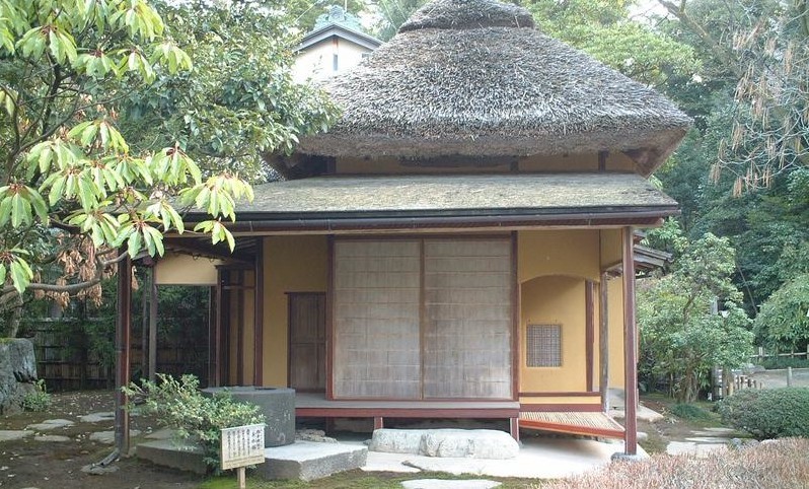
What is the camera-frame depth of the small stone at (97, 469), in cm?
818.4
